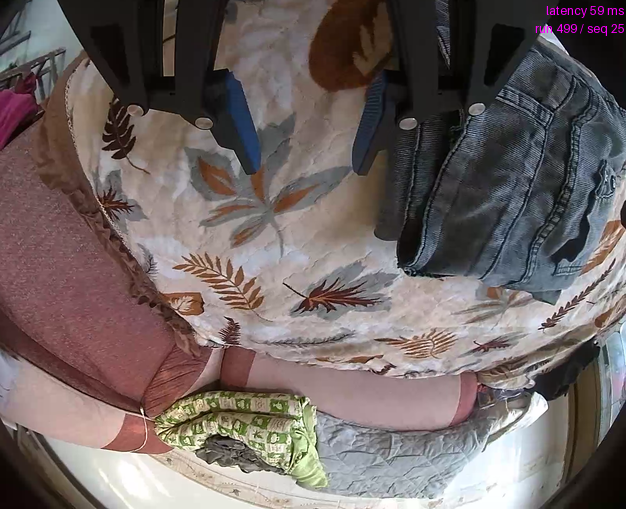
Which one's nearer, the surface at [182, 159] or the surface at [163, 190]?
the surface at [182, 159]
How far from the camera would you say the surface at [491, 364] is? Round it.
44 centimetres
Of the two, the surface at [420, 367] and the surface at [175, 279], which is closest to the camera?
the surface at [175, 279]
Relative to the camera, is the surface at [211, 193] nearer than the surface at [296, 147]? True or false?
false
